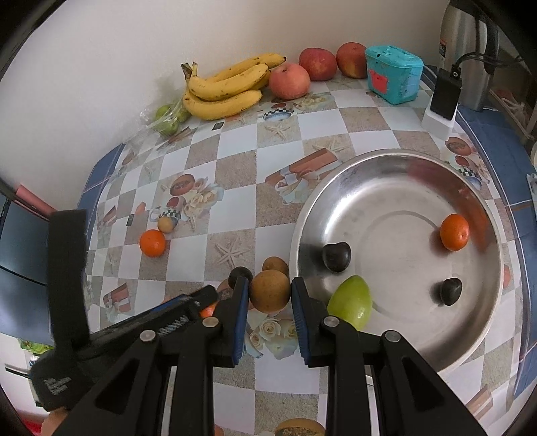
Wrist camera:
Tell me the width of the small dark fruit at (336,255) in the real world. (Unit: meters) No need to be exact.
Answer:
0.03m
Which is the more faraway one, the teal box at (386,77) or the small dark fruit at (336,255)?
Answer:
the teal box
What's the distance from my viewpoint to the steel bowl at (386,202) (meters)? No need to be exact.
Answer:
0.20m
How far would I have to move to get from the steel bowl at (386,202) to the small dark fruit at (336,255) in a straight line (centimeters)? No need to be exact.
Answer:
9cm
